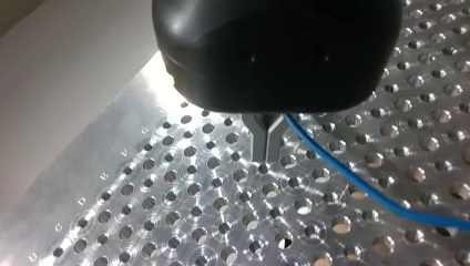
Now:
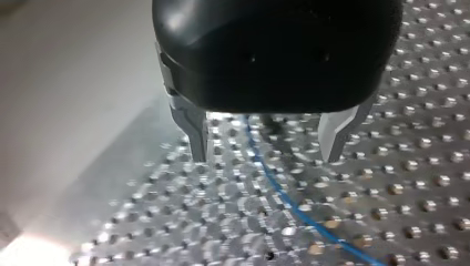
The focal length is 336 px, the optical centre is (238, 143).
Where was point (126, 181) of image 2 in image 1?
[120, 151]
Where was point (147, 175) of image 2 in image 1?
[145, 142]
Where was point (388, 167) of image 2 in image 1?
[432, 95]
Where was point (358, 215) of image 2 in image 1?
[407, 149]
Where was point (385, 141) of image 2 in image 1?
[421, 70]
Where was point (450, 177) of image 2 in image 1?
out of view
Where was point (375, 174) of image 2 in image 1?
[418, 104]
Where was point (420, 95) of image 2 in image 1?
[450, 22]
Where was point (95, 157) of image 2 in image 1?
[81, 134]
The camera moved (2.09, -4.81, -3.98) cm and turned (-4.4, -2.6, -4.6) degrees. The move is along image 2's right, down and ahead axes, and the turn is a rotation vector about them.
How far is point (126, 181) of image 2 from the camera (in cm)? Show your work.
Same point in image 1: (120, 151)
Lens distortion: small
Without the rotation = (120, 151) rotated by (4.4, 2.6, 4.6) degrees = (137, 117)
Disparity in y = 117 - 181 = -64 px
Pixels from centre = 117 - 143 = -26 px
Depth = (focal length * move down - pixels from centre * move ahead) / disparity = (336 * (-4.81) - (-26) * (-3.98)) / (-64) = (-1616.16 - 103.48) / (-64) = -1719.64 / (-64) = 26.9 cm
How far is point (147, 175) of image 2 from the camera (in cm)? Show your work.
Same point in image 1: (145, 142)
Lens distortion: small
Without the rotation = (145, 142) rotated by (4.4, 2.6, 4.6) degrees = (162, 110)
Disparity in y = 110 - 175 = -65 px
Pixels from centre = 110 - 143 = -33 px
Depth = (focal length * move down - pixels from centre * move ahead) / disparity = (336 * (-4.81) - (-33) * (-3.98)) / (-65) = (-1616.16 - 131.34) / (-65) = -1747.5 / (-65) = 26.9 cm
